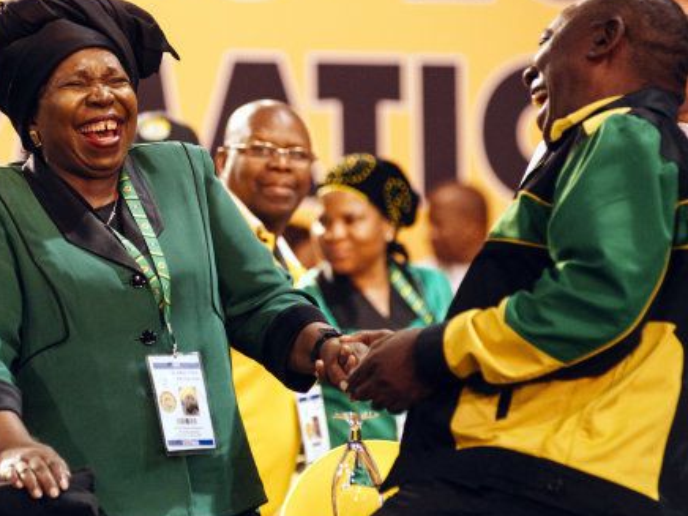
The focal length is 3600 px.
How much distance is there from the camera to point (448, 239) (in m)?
15.0

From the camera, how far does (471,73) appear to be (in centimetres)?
1539

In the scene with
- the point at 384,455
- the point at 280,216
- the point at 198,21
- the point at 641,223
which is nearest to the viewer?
the point at 641,223

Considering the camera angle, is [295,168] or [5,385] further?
[295,168]

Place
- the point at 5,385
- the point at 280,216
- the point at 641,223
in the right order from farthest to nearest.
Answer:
the point at 280,216
the point at 5,385
the point at 641,223

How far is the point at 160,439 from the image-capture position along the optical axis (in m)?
7.08

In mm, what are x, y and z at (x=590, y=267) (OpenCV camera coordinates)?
(375, 14, 5466)

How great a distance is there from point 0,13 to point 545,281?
2176mm

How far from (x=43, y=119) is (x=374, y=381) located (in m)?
1.69

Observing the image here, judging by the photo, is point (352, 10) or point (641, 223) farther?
point (352, 10)

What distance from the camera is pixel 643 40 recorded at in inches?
232

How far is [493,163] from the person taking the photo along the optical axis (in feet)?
50.2

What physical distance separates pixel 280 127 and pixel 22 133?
5.30m

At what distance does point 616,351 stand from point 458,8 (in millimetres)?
9897

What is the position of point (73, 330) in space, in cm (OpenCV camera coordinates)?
(-53, 14, 703)

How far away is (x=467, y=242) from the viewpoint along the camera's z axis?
49.7ft

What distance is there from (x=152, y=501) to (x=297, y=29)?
8.26m

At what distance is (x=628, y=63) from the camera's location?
5906 mm

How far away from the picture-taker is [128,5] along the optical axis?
7.66 meters

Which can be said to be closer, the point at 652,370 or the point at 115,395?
the point at 652,370

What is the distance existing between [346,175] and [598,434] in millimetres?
8652

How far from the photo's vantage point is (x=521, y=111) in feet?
50.5

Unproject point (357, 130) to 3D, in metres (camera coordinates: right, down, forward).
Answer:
(0.06, -0.54, 15.10)
